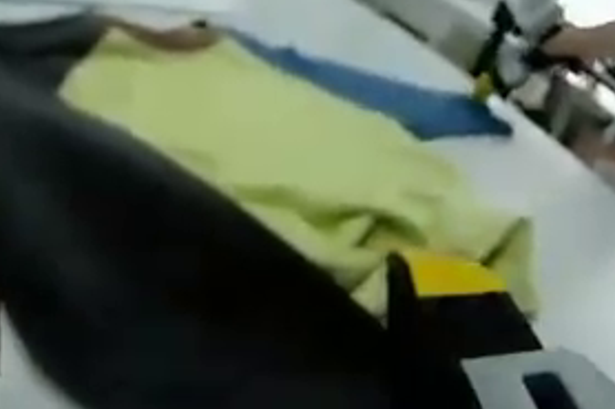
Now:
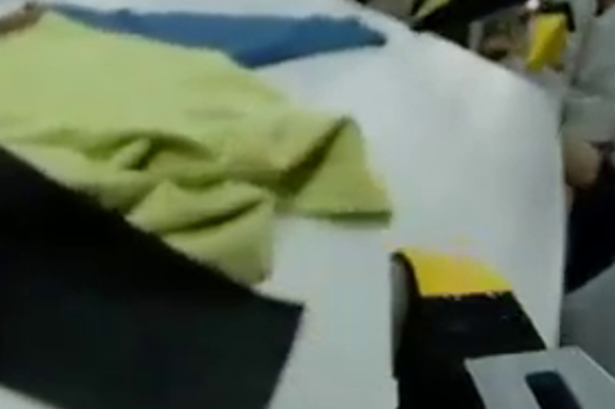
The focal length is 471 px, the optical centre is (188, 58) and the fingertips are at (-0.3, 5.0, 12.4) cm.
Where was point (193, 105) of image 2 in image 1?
[405, 183]
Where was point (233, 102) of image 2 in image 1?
[433, 185]
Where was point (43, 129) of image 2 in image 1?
[256, 181]
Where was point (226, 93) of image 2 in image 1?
[421, 173]
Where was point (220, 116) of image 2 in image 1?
[428, 199]
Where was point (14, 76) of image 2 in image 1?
[203, 104]
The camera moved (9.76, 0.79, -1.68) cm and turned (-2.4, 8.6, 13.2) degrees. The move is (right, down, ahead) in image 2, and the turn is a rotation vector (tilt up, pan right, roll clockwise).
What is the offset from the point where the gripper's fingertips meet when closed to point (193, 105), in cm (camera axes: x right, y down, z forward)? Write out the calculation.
In image 1: (405, 183)
Lens distortion: too large to triangulate
Depth ~ 28.9 cm
Right of the camera = (x - centre x) * depth / focal length = (193 - 188) * 28.9 / 471 = 0.3 cm
Down from the camera = (y - centre y) * depth / focal length = (105 - 58) * 28.9 / 471 = 2.9 cm
Offset = (right, down, depth) - fingertips = (0.3, 2.9, 28.9) - (-0.3, 5.0, 12.4) = (0.6, -2.1, 16.5) cm
If I closed now, would that point be between the fingertips? no
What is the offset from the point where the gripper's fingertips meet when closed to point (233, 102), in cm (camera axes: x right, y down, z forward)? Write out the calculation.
In image 1: (433, 185)
Lens distortion: too large to triangulate
Depth ~ 30.1 cm
Right of the camera = (x - centre x) * depth / focal length = (233 - 188) * 30.1 / 471 = 2.9 cm
Down from the camera = (y - centre y) * depth / focal length = (102 - 58) * 30.1 / 471 = 2.8 cm
Offset = (right, down, depth) - fingertips = (2.9, 2.8, 30.1) - (-0.3, 5.0, 12.4) = (3.2, -2.2, 17.7) cm
If I closed now, would that point be between the fingertips? no
